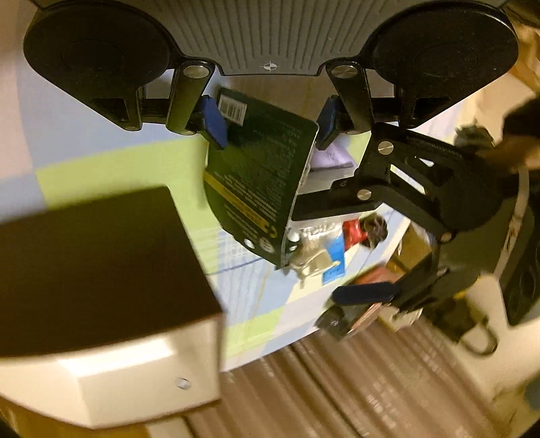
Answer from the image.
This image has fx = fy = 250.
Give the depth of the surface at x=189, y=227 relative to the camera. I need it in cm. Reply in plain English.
Measured from the camera, the surface at x=189, y=227 is 22.7 centimeters away.

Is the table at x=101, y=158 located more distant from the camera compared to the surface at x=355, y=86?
yes

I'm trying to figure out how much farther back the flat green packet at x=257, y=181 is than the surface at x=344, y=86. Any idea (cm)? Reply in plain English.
The range offset of the flat green packet at x=257, y=181 beyond the surface at x=344, y=86 is 6.8 centimeters.

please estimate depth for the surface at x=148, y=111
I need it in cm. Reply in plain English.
The surface at x=148, y=111 appears at a camera distance of 8.2 centimeters.

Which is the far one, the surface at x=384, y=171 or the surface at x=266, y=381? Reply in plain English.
Between the surface at x=384, y=171 and the surface at x=266, y=381, the more distant from the lens is the surface at x=266, y=381.

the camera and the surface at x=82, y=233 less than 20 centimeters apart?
yes

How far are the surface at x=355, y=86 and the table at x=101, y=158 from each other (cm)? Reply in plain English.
A straight line from the surface at x=355, y=86 to the table at x=101, y=158 would be 16.4 centimeters long.

